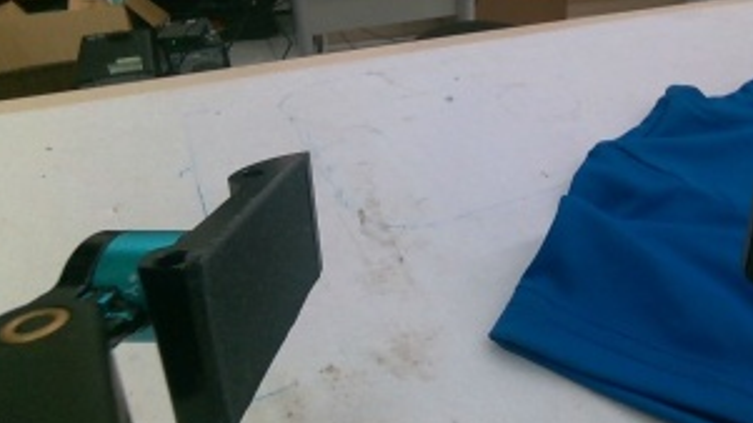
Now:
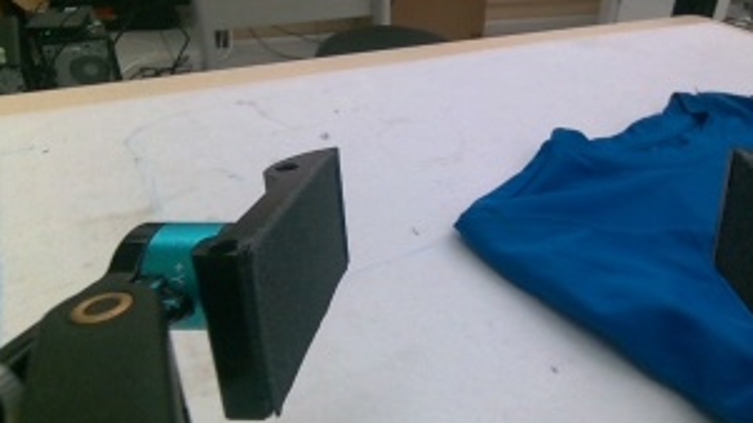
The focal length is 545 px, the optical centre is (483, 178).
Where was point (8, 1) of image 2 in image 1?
[139, 18]
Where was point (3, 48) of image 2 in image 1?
[140, 57]
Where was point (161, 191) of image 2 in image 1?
[316, 142]
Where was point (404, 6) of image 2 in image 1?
[487, 4]
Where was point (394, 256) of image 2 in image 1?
[528, 193]
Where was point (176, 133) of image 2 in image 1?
[320, 98]
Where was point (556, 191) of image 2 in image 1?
[677, 138]
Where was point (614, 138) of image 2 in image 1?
[726, 98]
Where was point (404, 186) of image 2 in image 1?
[528, 138]
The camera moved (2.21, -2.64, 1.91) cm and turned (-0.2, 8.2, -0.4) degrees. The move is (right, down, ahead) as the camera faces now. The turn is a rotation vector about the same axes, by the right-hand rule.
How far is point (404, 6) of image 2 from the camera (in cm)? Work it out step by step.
In image 1: (487, 4)
Lens distortion: small
Without the rotation = (487, 4) rotated by (0.2, -8.2, 0.4) degrees = (410, 0)
Parallax in x = 410 - 404 = 6 px, too small to triangulate
Estimated depth: about 226.0 cm
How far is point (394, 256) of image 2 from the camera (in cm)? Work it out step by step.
In image 1: (528, 193)
Lens distortion: small
Without the rotation = (528, 193) rotated by (0.2, -8.2, 0.4) degrees = (450, 191)
Parallax in y = 191 - 256 = -65 px
Pixels from centre = 191 - 178 = 13 px
Depth = (focal length * move down - pixels from centre * move ahead) / parallax = (545 * (-2.64) - 13 * 1.91) / (-65) = (-1438.8 - 24.83) / (-65) = -1463.63 / (-65) = 22.5 cm
